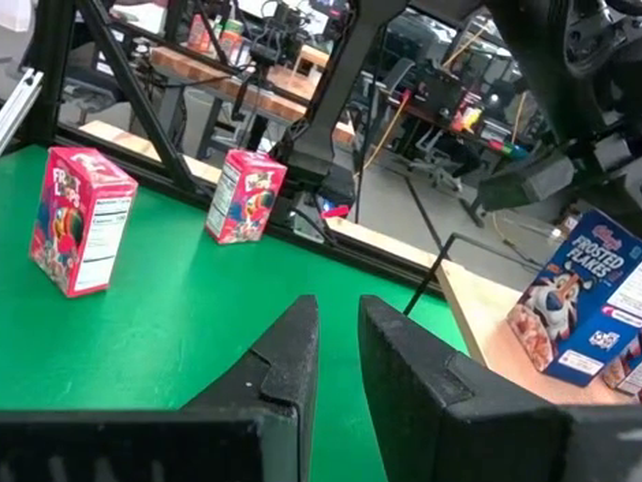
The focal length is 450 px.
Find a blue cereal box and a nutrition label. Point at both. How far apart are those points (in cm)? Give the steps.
Blue cereal box: at (605, 281), depth: about 32.4 cm
Nutrition label: at (111, 209), depth: about 39.1 cm
Gap in the image plane: about 39.8 cm
Depth gap = 39.1 - 32.4 = 6.7 cm
Straight-line distance = sqrt(gap in the image plane^2 + depth gap^2) = sqrt(39.8^2 + 6.7^2) = 40.4 cm
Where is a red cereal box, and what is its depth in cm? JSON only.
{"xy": [90, 191], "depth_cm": 37.1}
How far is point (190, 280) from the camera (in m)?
0.514
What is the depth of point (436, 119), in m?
3.731
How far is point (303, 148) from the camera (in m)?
0.621
